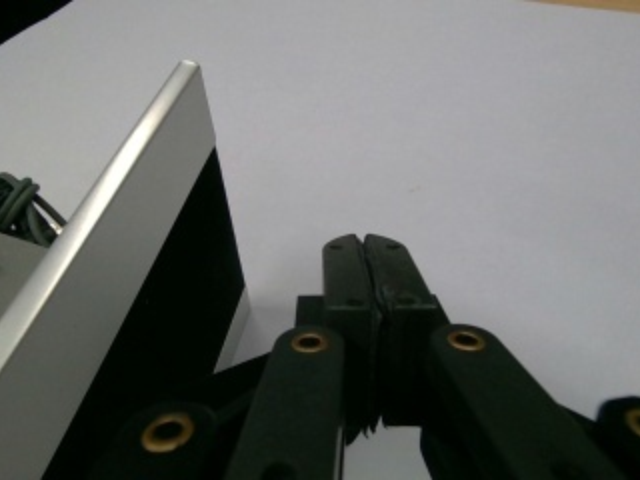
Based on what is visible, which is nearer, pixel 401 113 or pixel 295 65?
pixel 401 113

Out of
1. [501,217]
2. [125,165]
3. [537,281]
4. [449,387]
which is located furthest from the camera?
[501,217]

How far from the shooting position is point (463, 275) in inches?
9.49

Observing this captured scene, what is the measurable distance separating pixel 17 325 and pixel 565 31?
42.7 centimetres

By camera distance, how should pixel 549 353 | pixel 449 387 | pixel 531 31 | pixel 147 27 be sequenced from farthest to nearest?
pixel 147 27
pixel 531 31
pixel 549 353
pixel 449 387

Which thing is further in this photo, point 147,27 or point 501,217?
point 147,27

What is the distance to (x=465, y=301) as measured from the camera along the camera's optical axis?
0.232 m

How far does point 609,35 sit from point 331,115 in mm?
232

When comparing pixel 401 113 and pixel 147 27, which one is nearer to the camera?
pixel 401 113

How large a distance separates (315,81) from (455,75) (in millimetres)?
117

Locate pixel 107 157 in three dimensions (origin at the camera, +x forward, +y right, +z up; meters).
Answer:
(0.367, -0.180, 0.070)

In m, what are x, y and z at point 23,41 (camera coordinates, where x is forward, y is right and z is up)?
(0.536, -0.367, 0.246)

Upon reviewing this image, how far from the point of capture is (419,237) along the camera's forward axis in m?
0.261

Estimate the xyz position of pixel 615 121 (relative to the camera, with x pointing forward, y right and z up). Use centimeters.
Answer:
(28.9, 19.9, 8.0)

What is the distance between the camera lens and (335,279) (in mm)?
89

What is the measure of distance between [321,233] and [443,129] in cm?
12.2

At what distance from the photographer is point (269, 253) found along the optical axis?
0.901ft

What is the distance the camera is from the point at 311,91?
370 millimetres

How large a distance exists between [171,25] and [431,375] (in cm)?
53.3

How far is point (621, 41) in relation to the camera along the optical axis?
33.7 cm

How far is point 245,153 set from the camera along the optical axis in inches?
13.26

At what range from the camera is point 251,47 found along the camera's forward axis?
17.08 inches

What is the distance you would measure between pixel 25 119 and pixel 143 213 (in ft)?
1.409
